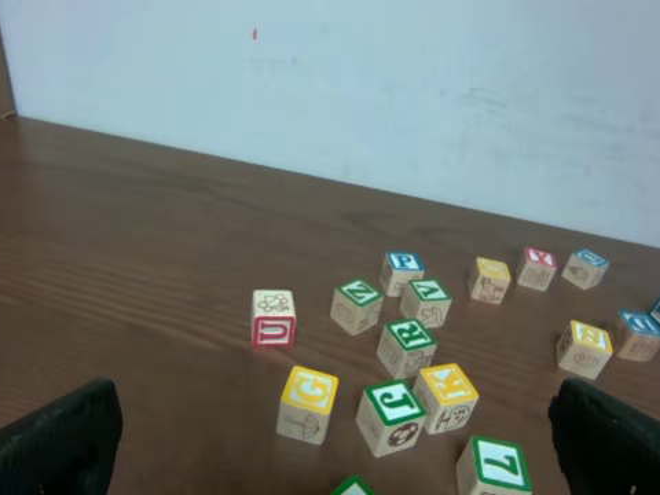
Distance of pixel (563, 400) from the lens? Answer: 0.092 metres
What's the distance to pixel (332, 381) from the camera position? Answer: 0.277 metres
what is distance of pixel (6, 443) to the camera Answer: 0.069 metres
Depth comparison between pixel (95, 189) and pixel (114, 304): which is farther? Answer: Pixel (95, 189)
What is the true 3D distance from pixel (563, 400) to pixel (114, 304)? Answer: 0.336 metres
What's the range from the camera to pixel (373, 26)? Answer: 0.522 metres
Now find how far pixel (6, 443) is from pixel (332, 381). Answer: 0.220 metres
